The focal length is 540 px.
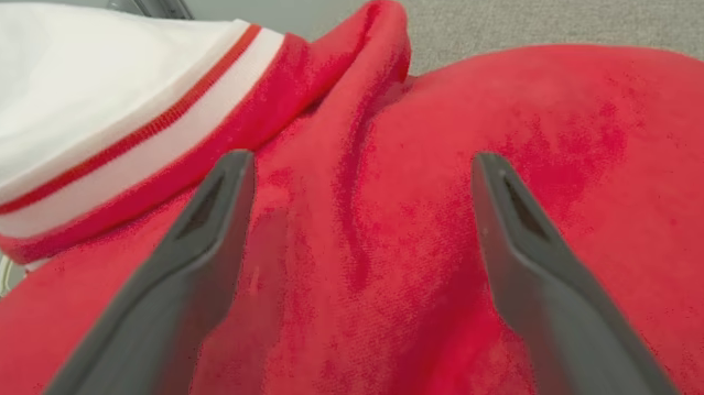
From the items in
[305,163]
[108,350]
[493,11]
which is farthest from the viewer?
[493,11]

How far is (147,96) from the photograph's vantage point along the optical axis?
4.87 inches

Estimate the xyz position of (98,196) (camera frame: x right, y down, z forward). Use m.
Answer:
(-0.058, 0.000, 0.123)

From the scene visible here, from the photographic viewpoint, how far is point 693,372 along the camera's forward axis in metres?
0.10

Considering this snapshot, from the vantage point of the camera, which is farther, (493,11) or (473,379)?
(493,11)

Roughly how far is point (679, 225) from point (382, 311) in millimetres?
65

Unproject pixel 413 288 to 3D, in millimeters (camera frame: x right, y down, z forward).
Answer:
(12, 17, 105)

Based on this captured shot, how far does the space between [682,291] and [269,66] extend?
0.348ft

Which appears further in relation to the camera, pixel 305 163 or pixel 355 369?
pixel 305 163

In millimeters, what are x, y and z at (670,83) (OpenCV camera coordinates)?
(84, -30, 138)

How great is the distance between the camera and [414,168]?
0.12 m

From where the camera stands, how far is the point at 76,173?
0.392 feet

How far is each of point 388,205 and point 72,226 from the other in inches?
2.93

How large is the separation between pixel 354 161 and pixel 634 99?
7.4 cm

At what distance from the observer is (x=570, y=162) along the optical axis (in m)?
0.13

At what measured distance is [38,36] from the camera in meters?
0.13

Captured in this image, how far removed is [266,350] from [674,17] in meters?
0.23

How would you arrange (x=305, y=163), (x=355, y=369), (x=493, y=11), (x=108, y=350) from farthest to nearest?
1. (x=493, y=11)
2. (x=305, y=163)
3. (x=355, y=369)
4. (x=108, y=350)

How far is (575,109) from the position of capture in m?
0.13

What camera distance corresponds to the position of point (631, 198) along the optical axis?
4.74 inches

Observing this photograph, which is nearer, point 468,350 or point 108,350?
point 108,350

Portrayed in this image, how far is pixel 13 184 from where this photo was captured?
0.12 m

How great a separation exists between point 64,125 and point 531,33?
211 mm
